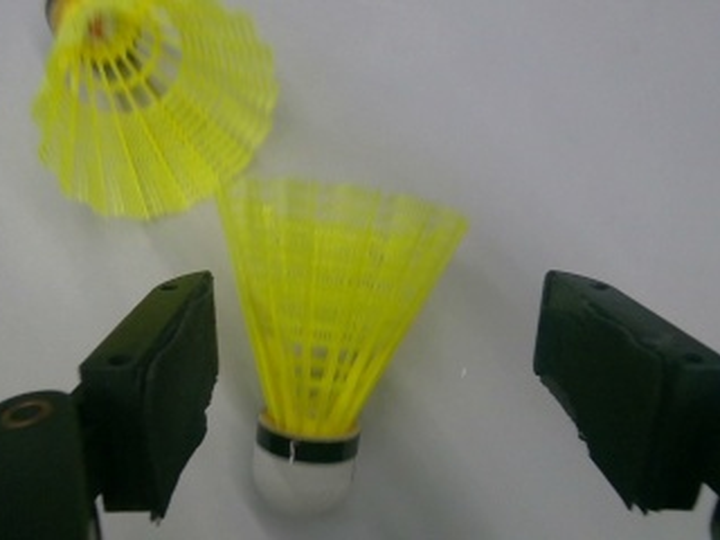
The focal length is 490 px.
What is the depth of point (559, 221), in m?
0.170
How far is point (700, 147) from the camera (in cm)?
18.4
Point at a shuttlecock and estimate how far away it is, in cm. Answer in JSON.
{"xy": [154, 104], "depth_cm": 16.0}
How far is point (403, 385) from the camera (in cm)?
14.9
